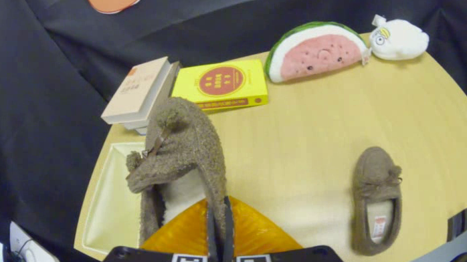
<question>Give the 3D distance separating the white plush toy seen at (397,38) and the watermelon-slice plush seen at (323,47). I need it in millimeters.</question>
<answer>Between the white plush toy seen at (397,38) and the watermelon-slice plush seen at (323,47), the distance is 259 mm.</answer>
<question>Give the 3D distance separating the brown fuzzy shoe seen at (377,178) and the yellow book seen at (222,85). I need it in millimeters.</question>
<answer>Between the brown fuzzy shoe seen at (377,178) and the yellow book seen at (222,85), the distance is 465 mm.</answer>
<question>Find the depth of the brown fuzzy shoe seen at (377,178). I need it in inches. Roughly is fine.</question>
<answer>In camera coordinates, the brown fuzzy shoe seen at (377,178) has a depth of 11 in.</answer>
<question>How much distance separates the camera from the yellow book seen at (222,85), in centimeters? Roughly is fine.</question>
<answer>Along the camera's viewing axis, the yellow book seen at (222,85) is 60 cm out.</answer>
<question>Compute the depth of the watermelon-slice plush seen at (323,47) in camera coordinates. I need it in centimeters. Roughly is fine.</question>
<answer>The watermelon-slice plush seen at (323,47) sits 52 cm from the camera.</answer>
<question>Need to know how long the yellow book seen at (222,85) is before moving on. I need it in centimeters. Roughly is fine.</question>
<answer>The longest visible dimension of the yellow book seen at (222,85) is 27 cm.</answer>
